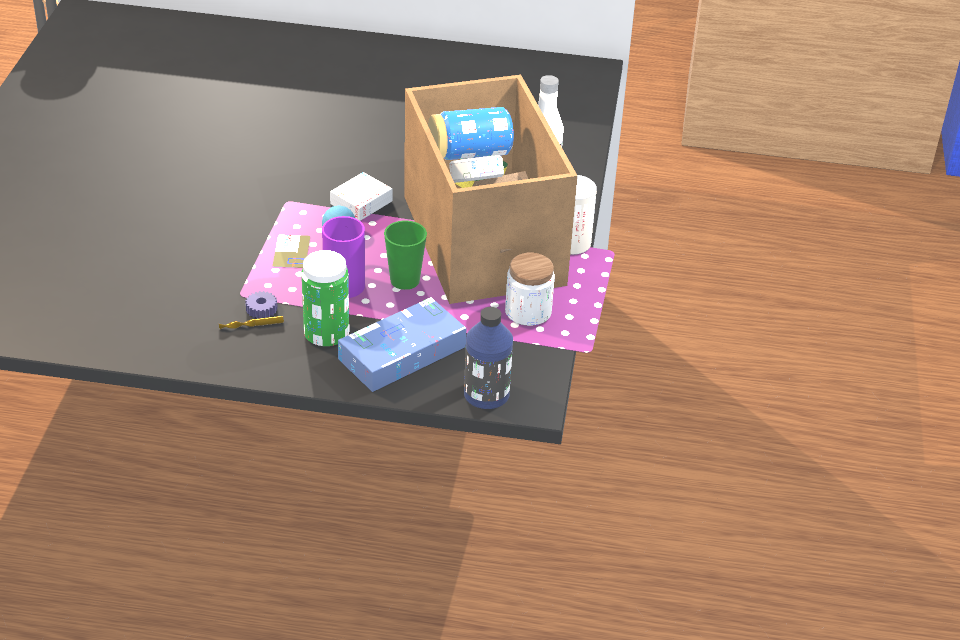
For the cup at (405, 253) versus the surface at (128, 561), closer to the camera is the cup at (405, 253).
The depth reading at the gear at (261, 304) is 2.60 m.
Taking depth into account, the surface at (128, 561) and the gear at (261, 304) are 0.69 m apart.
